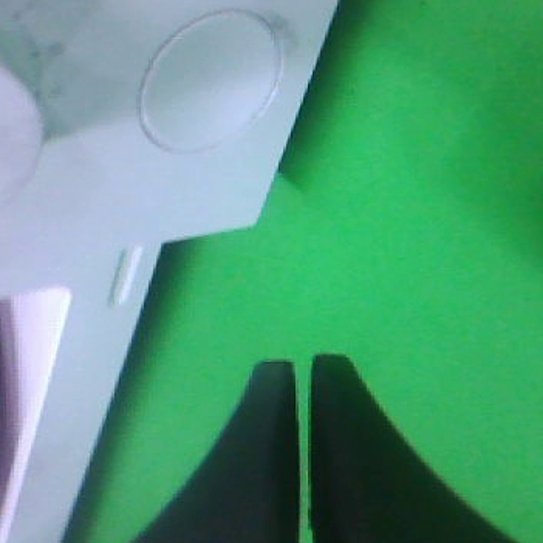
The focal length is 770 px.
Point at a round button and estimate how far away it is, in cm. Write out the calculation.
Location: (212, 79)
Opposite edges: (145, 130), (273, 31)
Size in the image = √((273 - 145)² + (130 - 31)²) = 162 px
Physical size ≈ 3.3 cm
Depth = focal length · physical size / size in the image = 770 · 3.3 / 162 = 15.7 cm
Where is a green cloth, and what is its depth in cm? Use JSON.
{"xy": [522, 215], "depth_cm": 16.9}
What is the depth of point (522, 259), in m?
0.17
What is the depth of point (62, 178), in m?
0.15
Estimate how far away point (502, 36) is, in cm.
16.8
